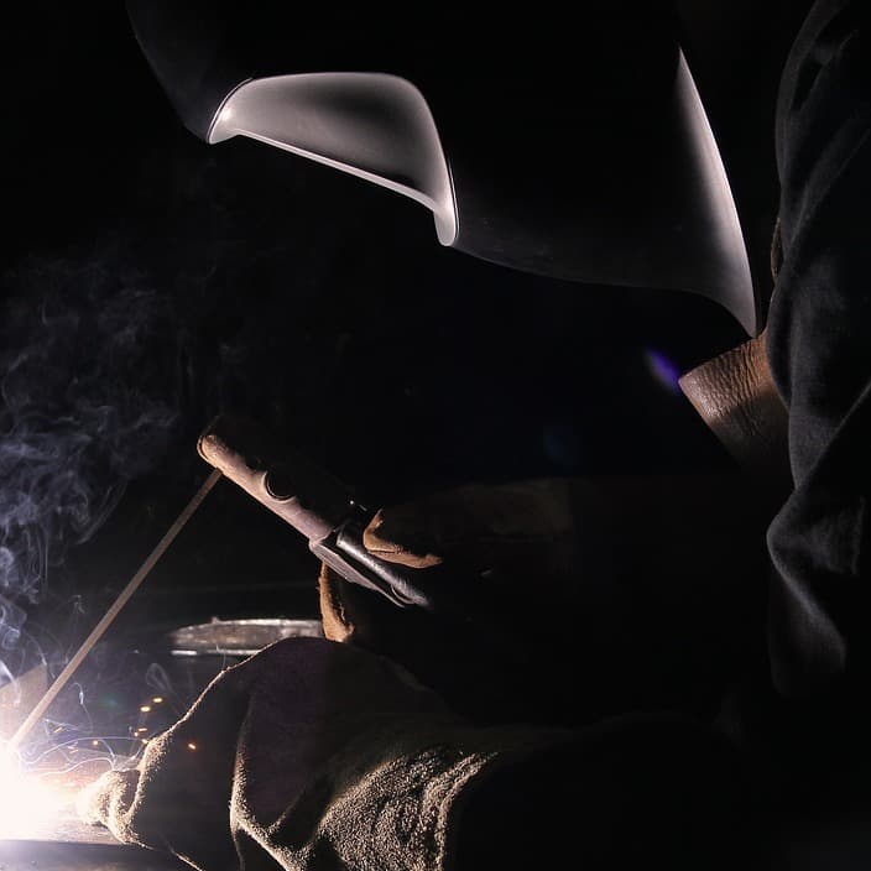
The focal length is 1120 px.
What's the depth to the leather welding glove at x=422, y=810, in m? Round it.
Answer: 0.57
